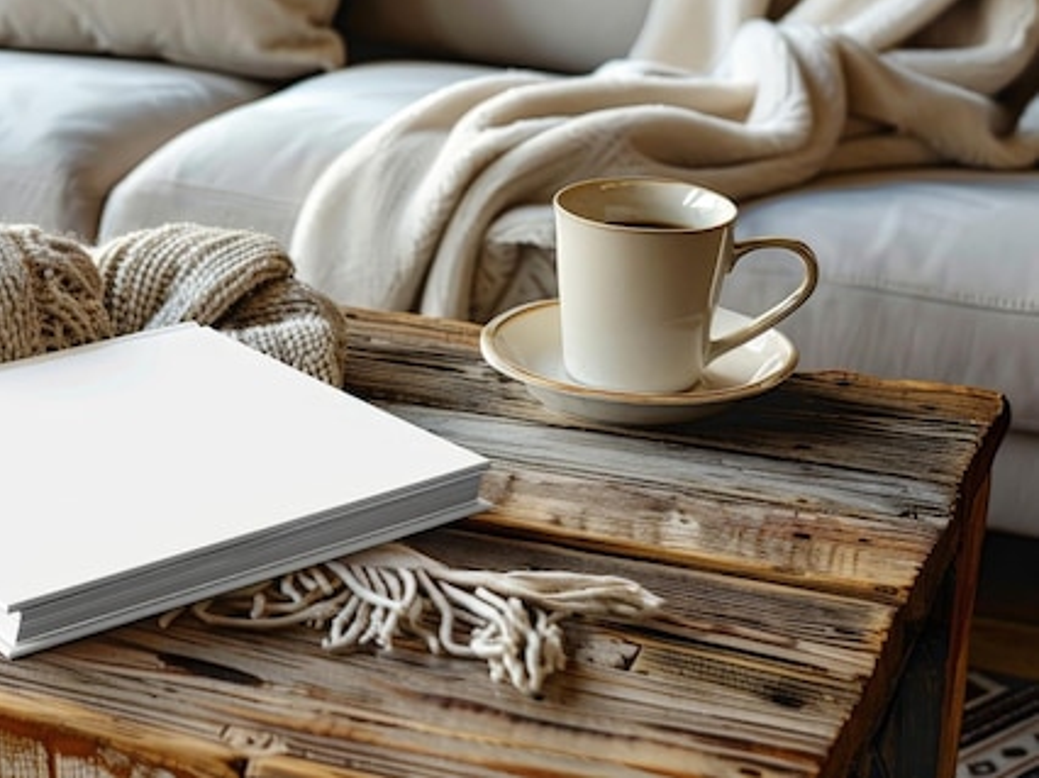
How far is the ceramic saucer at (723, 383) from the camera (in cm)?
162.8
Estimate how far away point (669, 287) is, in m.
1.589
